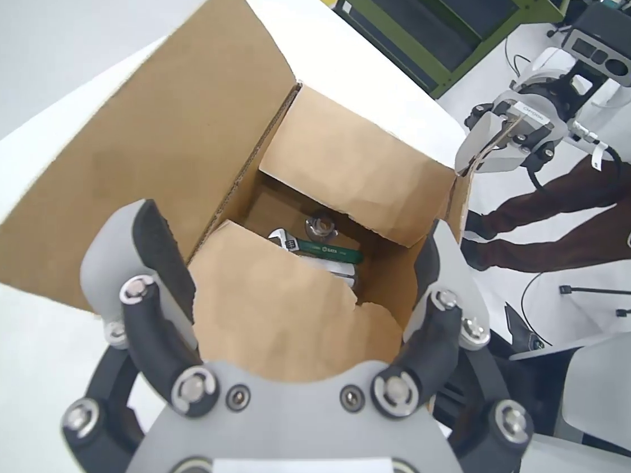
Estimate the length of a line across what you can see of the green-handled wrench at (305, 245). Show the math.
Actual size ≈ 15.0 cm
Endpoints: (269, 234), (361, 262)
Size in the image = √((361 - 269)² + (262 - 234)²) = 96 px
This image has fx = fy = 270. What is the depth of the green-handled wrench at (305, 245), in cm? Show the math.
Distance = focal length × actual size / size in the image = 270 × 15.0 / 96 = 42.2 cm
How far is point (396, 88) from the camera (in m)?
0.603
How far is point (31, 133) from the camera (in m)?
0.373
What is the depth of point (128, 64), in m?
0.436
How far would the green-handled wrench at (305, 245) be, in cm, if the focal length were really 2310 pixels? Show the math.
Distance = focal length × actual size / size in the image = 2310 × 15.0 / 96 = 360.9 cm
